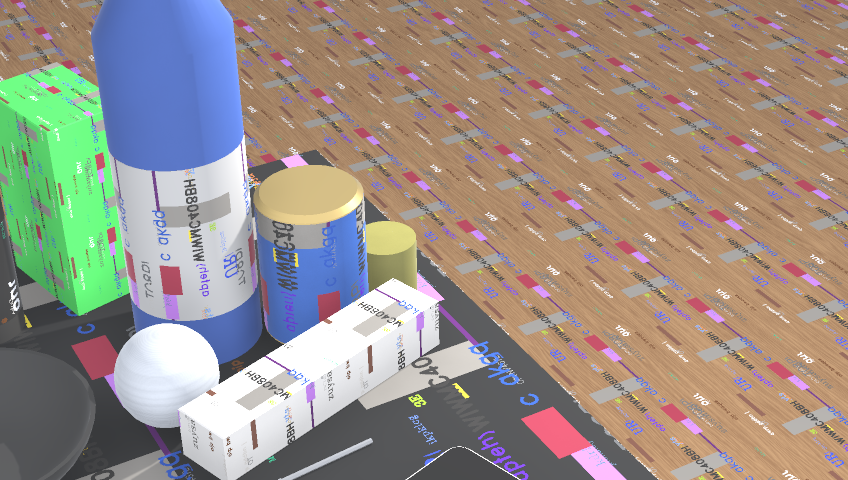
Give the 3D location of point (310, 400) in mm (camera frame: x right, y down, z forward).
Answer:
(-72, 102, 960)

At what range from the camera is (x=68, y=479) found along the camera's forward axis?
0.937m

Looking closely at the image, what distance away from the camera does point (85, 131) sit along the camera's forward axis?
1023 millimetres

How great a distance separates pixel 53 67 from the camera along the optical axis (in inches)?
42.73

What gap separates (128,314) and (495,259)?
1.189m

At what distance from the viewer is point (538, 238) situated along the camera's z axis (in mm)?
2276

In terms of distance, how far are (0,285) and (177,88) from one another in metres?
0.223

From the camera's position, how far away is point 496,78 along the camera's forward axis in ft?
8.948

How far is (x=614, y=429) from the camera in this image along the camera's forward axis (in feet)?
6.232

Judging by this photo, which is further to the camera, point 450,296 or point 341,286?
point 450,296

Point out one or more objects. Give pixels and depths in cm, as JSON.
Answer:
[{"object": "box", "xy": [60, 187], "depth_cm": 102.8}, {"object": "can", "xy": [309, 246], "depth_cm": 99.3}]

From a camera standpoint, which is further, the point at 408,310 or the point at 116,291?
the point at 116,291

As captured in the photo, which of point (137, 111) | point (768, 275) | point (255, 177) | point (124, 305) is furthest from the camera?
point (768, 275)

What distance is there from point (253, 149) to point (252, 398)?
1.613m

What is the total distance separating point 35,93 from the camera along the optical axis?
1.051 metres

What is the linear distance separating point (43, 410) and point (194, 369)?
0.111 metres

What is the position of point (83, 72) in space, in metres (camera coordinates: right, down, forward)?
(-0.626, -0.308, 2.783)

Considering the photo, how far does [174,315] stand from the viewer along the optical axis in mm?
1006
